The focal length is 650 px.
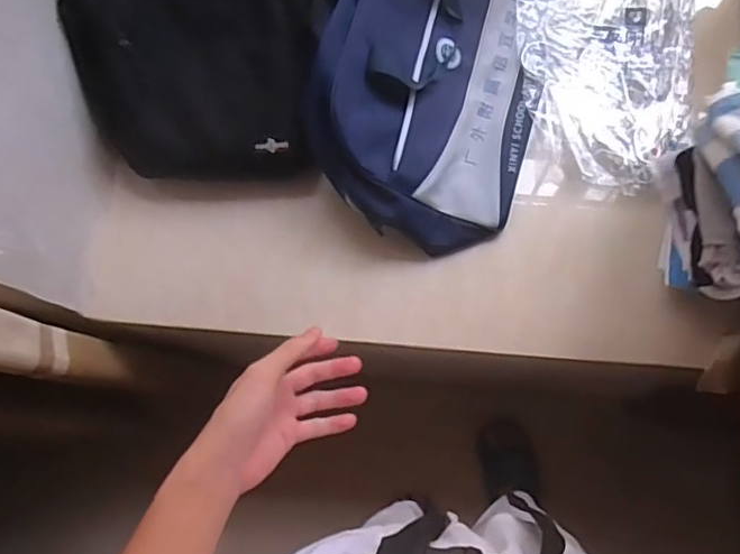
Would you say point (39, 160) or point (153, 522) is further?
point (39, 160)

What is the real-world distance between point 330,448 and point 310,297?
0.57m

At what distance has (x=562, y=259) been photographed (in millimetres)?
904

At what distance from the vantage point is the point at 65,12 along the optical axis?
2.738ft

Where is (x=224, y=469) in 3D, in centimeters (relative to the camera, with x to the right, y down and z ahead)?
(-10.4, 14.1, 49.1)

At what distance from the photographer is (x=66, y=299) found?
0.89 metres

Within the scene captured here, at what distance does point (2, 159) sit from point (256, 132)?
288mm

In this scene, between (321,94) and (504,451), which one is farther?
(504,451)

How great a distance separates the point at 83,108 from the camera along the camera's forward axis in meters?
0.90

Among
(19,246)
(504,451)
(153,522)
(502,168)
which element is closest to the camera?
(153,522)

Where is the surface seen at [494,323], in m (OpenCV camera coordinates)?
(0.180, 0.066, 0.907)

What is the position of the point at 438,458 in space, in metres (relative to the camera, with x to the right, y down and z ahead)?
(0.152, 0.391, 1.390)

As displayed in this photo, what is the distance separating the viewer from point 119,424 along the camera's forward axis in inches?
56.05

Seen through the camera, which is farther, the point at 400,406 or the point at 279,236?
the point at 400,406

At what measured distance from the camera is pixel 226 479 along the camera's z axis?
0.49 m

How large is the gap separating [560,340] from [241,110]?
538 millimetres

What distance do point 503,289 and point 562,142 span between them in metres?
0.22

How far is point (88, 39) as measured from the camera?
827 millimetres

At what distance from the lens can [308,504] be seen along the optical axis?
1.36 metres

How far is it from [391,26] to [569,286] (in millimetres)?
433

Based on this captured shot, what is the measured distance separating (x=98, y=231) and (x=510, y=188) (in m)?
0.58

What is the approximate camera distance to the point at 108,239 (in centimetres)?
94.0

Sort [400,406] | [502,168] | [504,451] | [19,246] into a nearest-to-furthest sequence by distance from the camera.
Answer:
1. [19,246]
2. [502,168]
3. [504,451]
4. [400,406]
